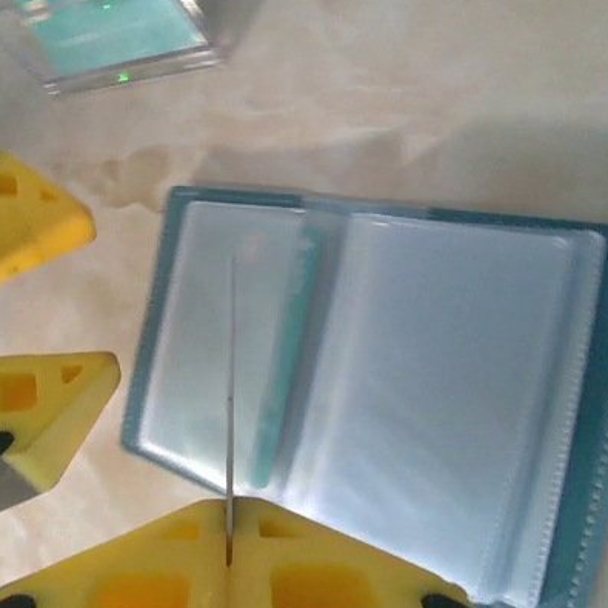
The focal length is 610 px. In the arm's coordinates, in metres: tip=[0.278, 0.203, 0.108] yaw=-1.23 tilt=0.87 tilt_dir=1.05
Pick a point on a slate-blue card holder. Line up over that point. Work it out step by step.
Slate-blue card holder: at (451, 391)
Where the gripper would land: (421, 477)
Offset right in the image: about 0.009 m
Offset up in the image: about 0.023 m
Image right, in the arm's axes = (cos(yaw), sin(yaw)) = (cos(-1.23), sin(-1.23)) = (0.334, -0.942)
Image up, in the arm's axes = (-sin(yaw), cos(yaw)) = (0.942, 0.334)
Move = offset right * image right + offset up * image up = 0.009 * (0.334, -0.942) + 0.023 * (0.942, 0.334) = (0.025, -0.001) m
Goal = tip + move = (0.278, 0.203) + (0.025, -0.001) = (0.303, 0.202) m
Distance to move = sqrt(0.025^2 + (-0.001)^2) = 0.025 m
Lined up before the move (within 0.02 m)? 0.025 >= 0.02, so no
